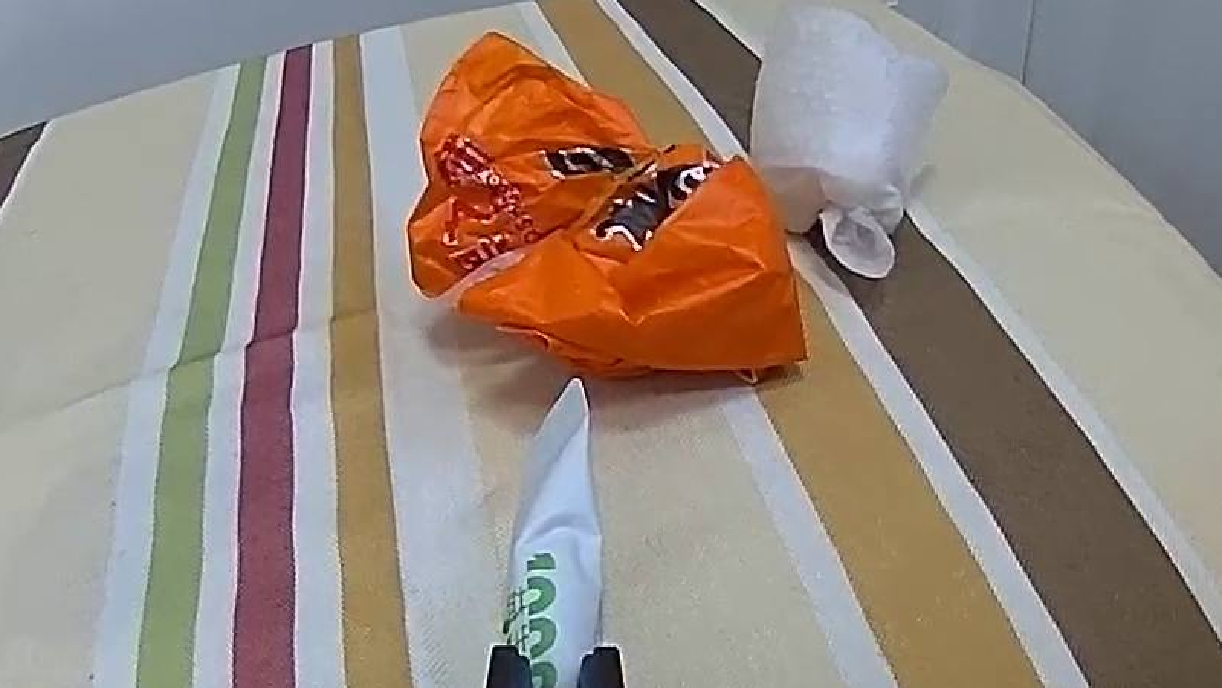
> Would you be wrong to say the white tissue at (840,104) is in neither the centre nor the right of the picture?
yes
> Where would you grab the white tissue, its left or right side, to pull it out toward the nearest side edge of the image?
right
